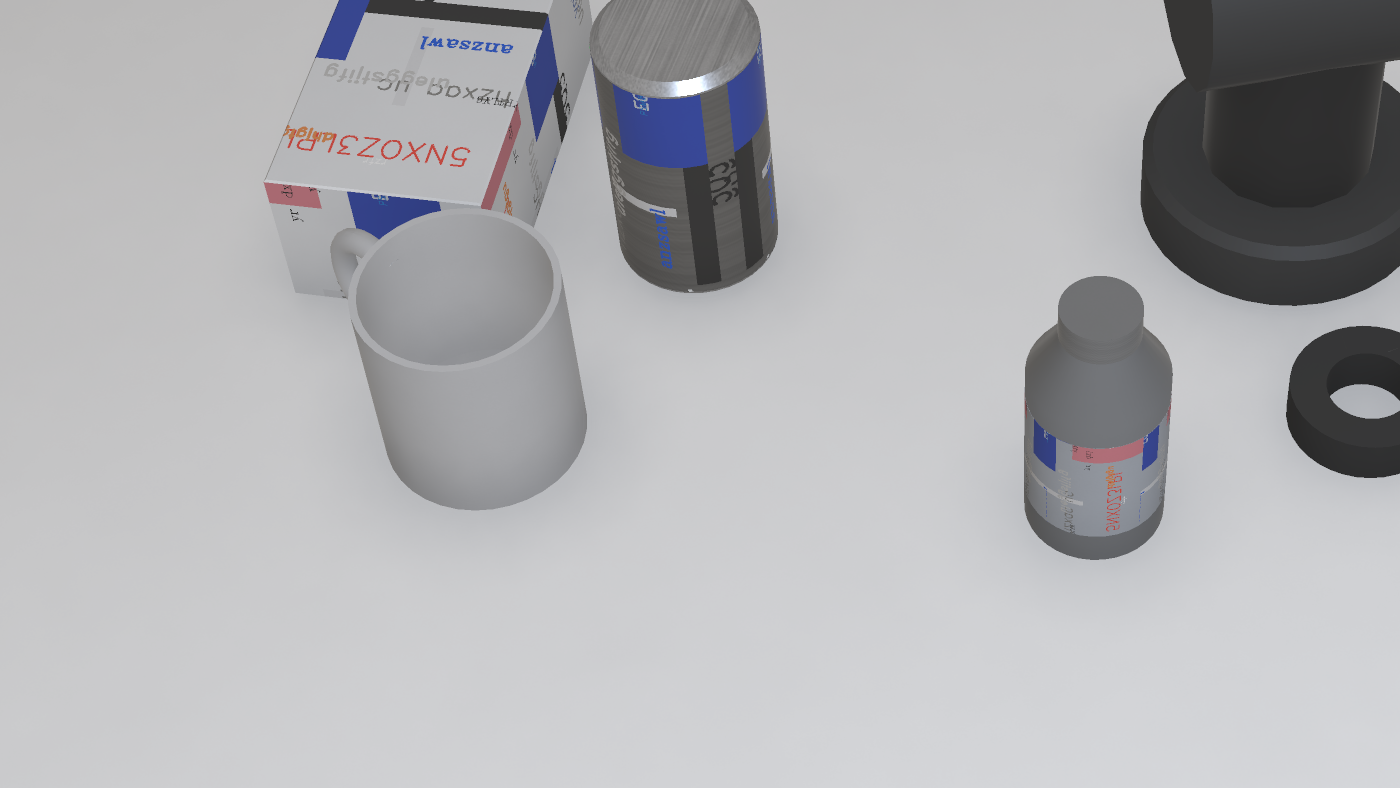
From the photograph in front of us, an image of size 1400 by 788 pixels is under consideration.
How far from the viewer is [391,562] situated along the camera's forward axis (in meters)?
1.141

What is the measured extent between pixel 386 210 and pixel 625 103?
0.368 feet

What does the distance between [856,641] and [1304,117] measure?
0.264 metres

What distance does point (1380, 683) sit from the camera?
1071 mm

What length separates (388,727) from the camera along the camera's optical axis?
1093 mm

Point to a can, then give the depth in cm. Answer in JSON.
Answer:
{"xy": [686, 139], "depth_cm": 113.8}

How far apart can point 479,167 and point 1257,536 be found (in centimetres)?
33.4

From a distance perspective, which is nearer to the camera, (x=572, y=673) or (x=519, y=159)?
(x=572, y=673)

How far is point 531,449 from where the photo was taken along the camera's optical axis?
1.134 metres

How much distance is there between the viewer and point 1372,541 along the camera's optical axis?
111.0 cm

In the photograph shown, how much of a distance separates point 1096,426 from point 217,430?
361mm

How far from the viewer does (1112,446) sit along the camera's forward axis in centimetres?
106.0

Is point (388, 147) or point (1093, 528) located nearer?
point (1093, 528)

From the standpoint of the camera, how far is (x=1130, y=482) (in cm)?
108.0

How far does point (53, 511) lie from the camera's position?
117.0 cm

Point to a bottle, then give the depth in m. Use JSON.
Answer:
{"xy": [1096, 424], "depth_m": 1.052}

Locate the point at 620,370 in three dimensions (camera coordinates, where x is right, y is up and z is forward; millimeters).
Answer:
(-32, 9, 1191)

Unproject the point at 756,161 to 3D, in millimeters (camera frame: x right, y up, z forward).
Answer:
(22, 92, 1169)
